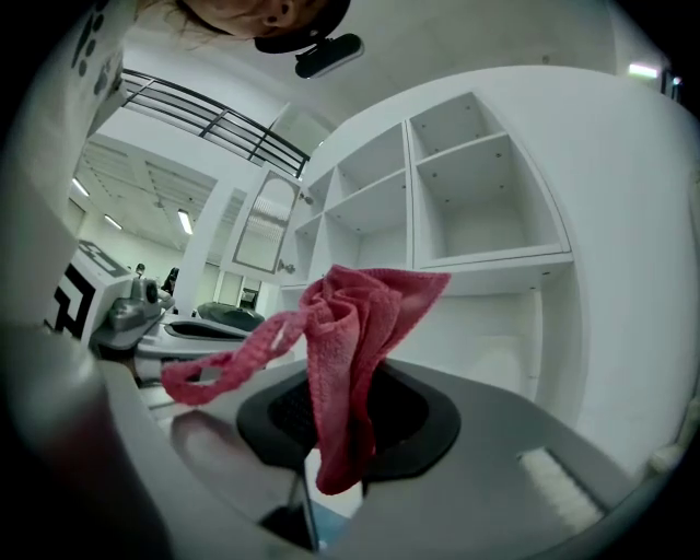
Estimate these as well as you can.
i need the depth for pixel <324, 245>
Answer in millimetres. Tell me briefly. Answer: The depth is 653 millimetres.
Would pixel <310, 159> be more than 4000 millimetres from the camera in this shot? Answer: No
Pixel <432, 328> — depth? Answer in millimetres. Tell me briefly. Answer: Depth: 475 millimetres.
